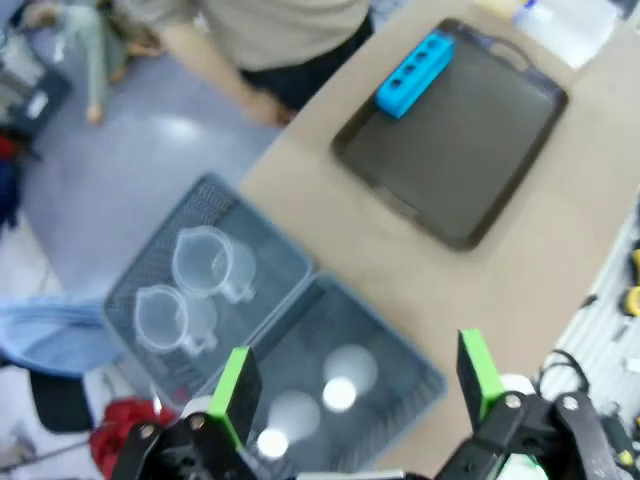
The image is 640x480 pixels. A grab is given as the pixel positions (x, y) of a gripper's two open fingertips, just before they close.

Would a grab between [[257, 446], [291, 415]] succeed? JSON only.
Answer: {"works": true}

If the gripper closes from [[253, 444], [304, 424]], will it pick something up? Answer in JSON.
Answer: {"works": true}

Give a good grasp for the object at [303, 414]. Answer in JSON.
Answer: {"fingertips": [[258, 412], [298, 458]]}

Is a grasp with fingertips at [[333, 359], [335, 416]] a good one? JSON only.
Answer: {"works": true}

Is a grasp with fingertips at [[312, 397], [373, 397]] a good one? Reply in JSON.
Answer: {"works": true}

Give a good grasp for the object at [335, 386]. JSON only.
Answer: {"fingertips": [[321, 378], [363, 397]]}

